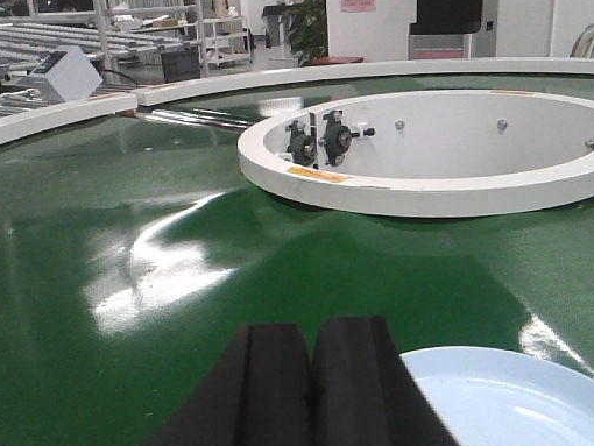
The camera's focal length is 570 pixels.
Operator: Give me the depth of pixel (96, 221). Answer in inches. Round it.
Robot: 27
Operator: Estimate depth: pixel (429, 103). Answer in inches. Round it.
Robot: 45
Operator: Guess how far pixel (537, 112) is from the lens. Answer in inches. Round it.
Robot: 41
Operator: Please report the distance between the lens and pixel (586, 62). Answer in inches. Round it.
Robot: 57
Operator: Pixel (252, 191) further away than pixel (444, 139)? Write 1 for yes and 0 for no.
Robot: 0
